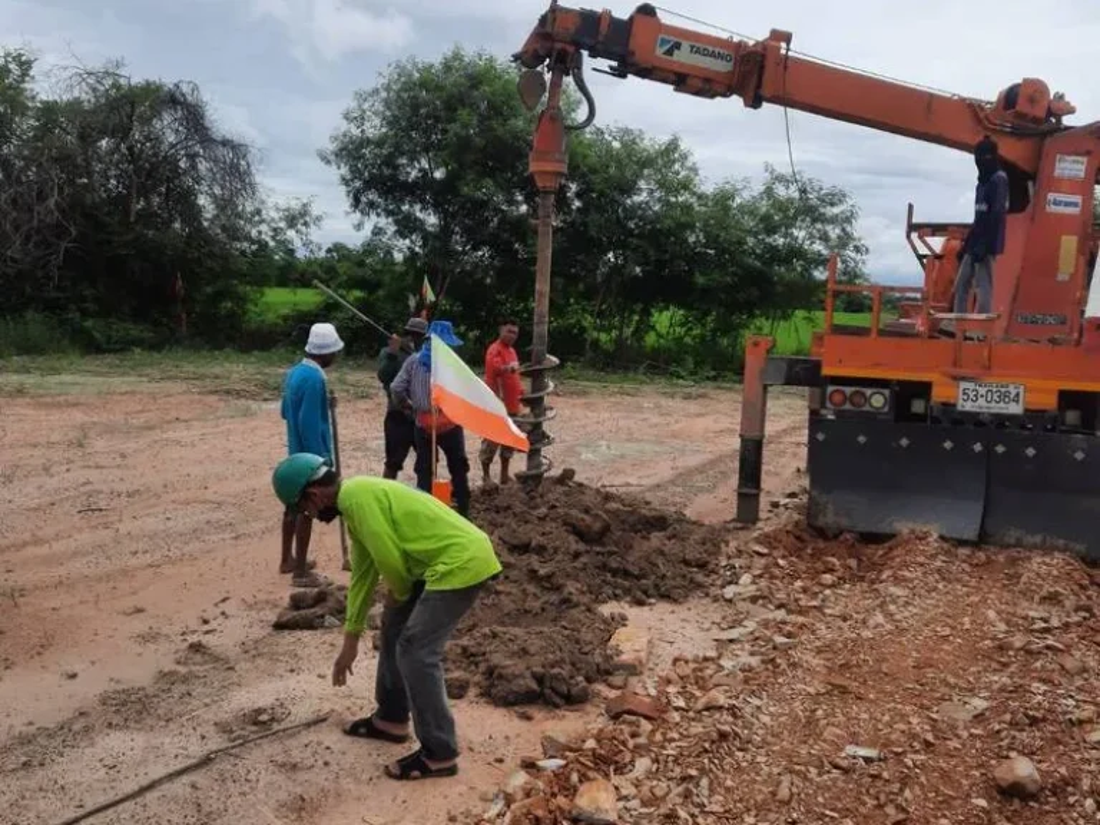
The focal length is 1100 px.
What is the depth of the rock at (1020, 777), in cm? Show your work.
Endpoints: (993, 778), (1041, 778)
Actual size ≈ 18.4 cm
Size in pixels = 1041 − 993 = 48 px
Distance from the camera = focal length × actual size ÷ size in pixels = 1100 × 18.4 ÷ 48 = 421.7 cm
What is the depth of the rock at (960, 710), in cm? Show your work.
Endpoints: (938, 714), (989, 705)
Actual size ≈ 23.9 cm
Size in pixels = √((989 − 938)² + (714 − 705)²) = 52 px
Distance from the camera = focal length × actual size ÷ size in pixels = 1100 × 23.9 ÷ 52 = 505.6 cm
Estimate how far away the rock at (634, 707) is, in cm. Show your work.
Endpoints: (605, 703), (664, 707)
Actual size ≈ 26.6 cm
Size in pixels = √((664 − 605)² + (707 − 703)²) = 59 px
Distance from the camera = focal length × actual size ÷ size in pixels = 1100 × 26.6 ÷ 59 = 495.9 cm
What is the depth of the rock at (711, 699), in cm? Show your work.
Endpoints: (694, 705), (728, 700)
Actual size ≈ 15.8 cm
Size in pixels = √((728 − 694)² + (705 − 700)²) = 34 px
Distance from the camera = focal length × actual size ÷ size in pixels = 1100 × 15.8 ÷ 34 = 511.2 cm
